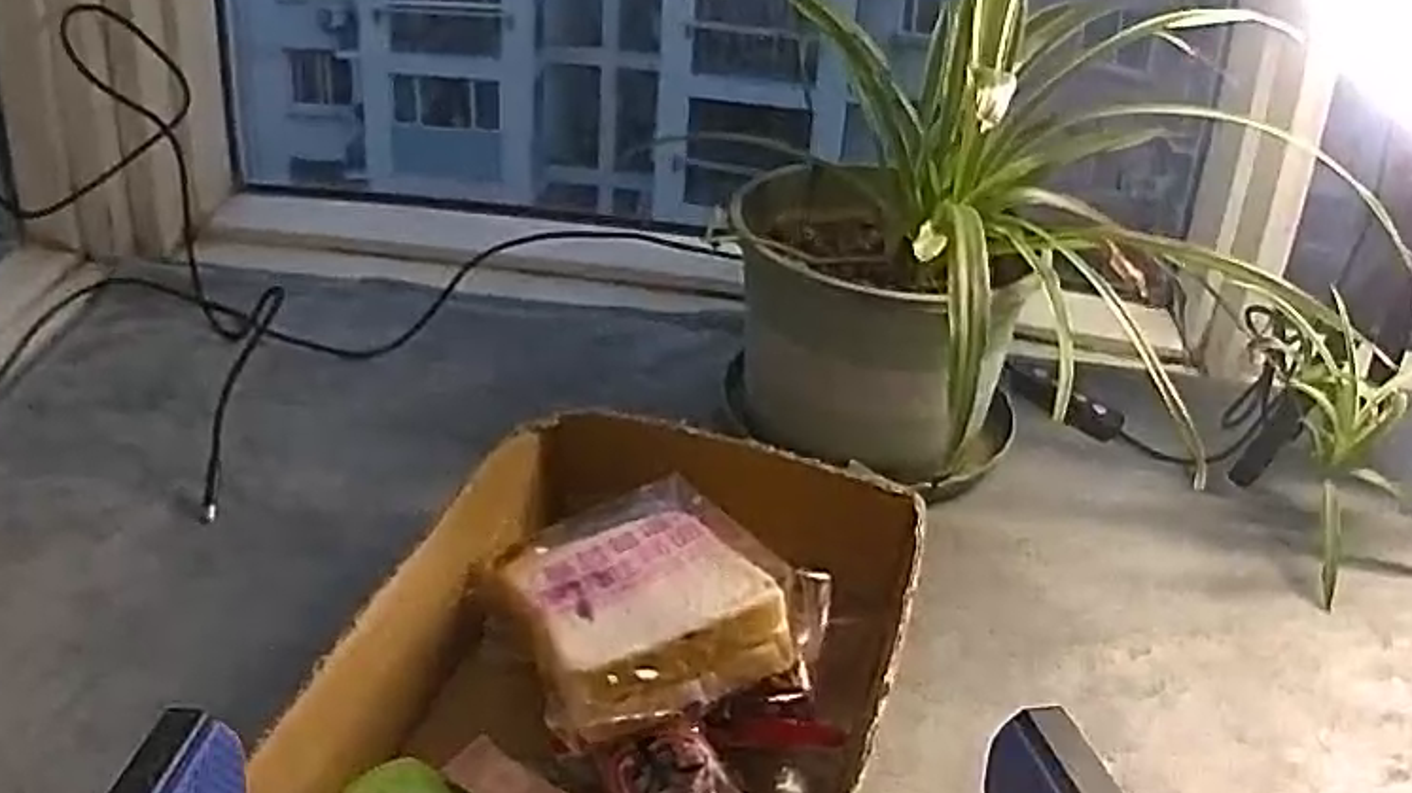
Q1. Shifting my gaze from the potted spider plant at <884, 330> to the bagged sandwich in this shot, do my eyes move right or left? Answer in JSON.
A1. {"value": "left"}

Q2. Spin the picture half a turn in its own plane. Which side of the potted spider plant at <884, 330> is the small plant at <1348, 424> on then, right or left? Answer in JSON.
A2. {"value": "left"}

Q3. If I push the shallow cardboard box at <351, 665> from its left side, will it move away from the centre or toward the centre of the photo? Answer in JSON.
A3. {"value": "toward the centre"}

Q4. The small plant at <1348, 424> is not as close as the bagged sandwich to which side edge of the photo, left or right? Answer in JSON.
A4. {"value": "left"}

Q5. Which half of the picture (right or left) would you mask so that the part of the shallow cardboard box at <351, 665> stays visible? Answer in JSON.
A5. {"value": "right"}

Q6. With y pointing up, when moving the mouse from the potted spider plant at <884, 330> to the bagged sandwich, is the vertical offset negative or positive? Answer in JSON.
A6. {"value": "negative"}

